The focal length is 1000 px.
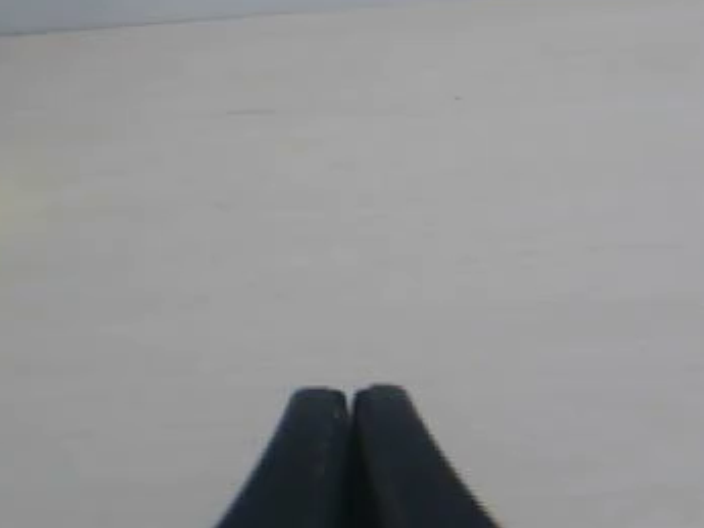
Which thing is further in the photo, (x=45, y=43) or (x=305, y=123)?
(x=45, y=43)

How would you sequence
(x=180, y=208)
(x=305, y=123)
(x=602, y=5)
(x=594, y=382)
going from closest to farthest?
(x=594, y=382), (x=180, y=208), (x=305, y=123), (x=602, y=5)

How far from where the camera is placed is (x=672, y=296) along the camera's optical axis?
422mm

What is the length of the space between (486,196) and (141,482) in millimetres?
218

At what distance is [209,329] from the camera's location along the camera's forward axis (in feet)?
1.385

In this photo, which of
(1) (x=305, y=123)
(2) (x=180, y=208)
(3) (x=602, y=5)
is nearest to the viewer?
(2) (x=180, y=208)

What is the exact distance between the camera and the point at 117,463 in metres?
0.368

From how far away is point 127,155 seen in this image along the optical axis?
0.539 metres

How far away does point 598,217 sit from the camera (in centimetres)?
46.9

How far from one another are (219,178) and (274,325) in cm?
12.3

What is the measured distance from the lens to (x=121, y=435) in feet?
1.243

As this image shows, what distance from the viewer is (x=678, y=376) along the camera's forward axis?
1.266 ft

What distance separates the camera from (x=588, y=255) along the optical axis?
446 mm

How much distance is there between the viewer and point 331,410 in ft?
0.361

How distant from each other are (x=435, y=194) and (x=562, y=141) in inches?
3.23

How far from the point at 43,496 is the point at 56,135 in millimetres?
262

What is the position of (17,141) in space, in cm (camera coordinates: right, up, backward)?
(-18.8, 6.9, -56.1)

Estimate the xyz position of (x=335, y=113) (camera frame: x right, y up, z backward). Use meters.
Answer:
(-0.009, 0.086, -0.564)

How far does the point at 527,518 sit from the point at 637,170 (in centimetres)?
22.2

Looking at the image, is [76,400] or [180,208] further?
[180,208]

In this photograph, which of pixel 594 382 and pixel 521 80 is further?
pixel 521 80

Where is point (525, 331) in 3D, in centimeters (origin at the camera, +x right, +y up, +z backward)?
(7.0, -2.7, -41.1)

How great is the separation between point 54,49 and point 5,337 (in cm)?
29.2
